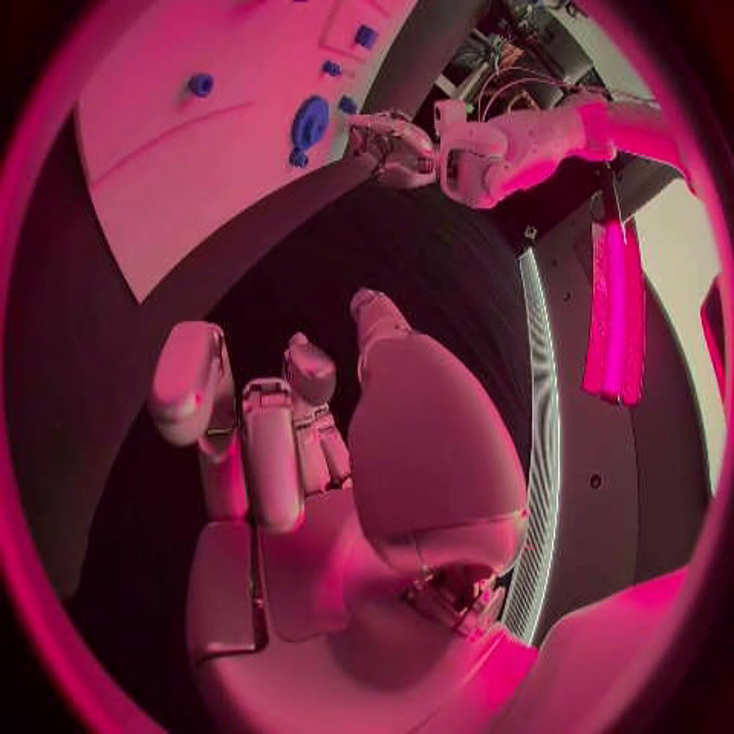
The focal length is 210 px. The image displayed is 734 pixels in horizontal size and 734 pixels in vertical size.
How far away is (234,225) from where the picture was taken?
21.2 centimetres

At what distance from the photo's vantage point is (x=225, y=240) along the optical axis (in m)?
0.21

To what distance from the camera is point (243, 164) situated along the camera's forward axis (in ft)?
0.52

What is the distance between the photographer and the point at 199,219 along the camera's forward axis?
0.493 feet

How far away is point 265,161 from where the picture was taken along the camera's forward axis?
0.18 meters

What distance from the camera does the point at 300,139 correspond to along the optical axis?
0.19 metres

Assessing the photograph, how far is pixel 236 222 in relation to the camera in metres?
0.21
